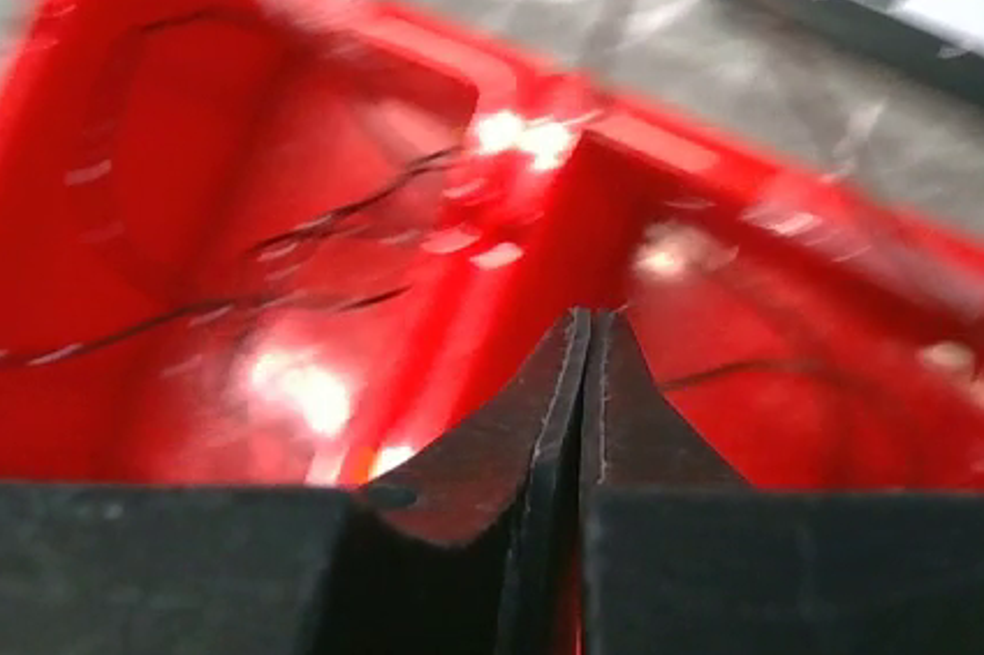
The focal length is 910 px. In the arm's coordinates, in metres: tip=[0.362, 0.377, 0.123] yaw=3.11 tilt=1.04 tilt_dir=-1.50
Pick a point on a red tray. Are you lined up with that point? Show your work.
Red tray: pixel (112, 306)
Spot straight below the gripper: (674, 343)
Error right in the picture ≈ -0.156 m
Error up in the picture ≈ 0.010 m
Picture right, in the arm's axes = (cos(yaw), sin(yaw)) = (cos(3.11), sin(3.11)) = (-1.000, 0.032)
Picture up, in the arm's axes = (-sin(yaw), cos(yaw)) = (-0.032, -1.000)
Move = error right × picture right + error up × picture up = -0.156 × (-1.000, 0.032) + 0.010 × (-0.032, -1.000) = (0.156, -0.015) m
New position = tip + move = (0.362, 0.377) + (0.156, -0.015) = (0.518, 0.362) m
Distance to move = √(0.156² + (-0.015)²) = 0.157 m
Lined up (within 0.02 m)? 0.157 ≥ 0.02, so no
